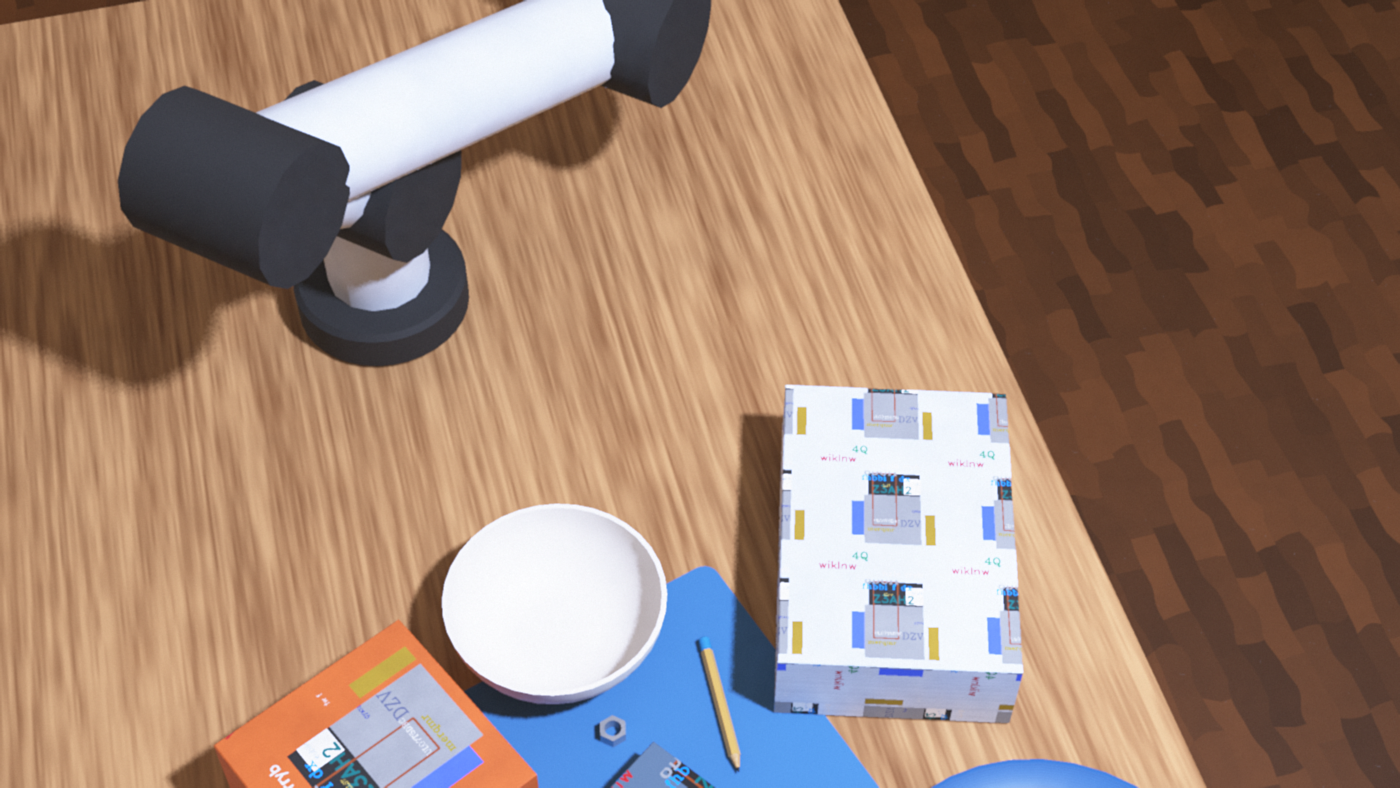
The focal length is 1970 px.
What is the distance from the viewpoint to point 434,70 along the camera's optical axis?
4.212 ft

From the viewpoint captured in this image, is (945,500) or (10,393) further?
(10,393)

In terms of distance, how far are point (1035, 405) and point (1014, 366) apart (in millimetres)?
62

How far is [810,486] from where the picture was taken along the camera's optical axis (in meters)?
1.29

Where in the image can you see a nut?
[612,723]

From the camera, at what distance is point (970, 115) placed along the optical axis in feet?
8.70

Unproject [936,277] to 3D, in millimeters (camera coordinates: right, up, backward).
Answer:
(179, 88, -1493)

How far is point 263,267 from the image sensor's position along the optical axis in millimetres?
1189

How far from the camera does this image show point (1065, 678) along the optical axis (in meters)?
1.28

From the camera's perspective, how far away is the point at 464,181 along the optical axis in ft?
5.09

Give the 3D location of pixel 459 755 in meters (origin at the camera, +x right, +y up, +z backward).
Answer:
(-0.142, -0.214, -1.164)

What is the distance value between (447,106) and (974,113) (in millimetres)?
1483

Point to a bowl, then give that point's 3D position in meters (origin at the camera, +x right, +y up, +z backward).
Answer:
[554,603], at (-0.097, -0.139, -1.307)

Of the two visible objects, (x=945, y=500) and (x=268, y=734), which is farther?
(x=945, y=500)

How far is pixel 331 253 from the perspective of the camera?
1391mm

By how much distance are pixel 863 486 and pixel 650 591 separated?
155 mm

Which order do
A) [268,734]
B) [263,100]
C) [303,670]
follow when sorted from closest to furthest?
[268,734] → [303,670] → [263,100]

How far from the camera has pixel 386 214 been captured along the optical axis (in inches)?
51.48

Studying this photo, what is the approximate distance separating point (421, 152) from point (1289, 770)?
1.24 metres
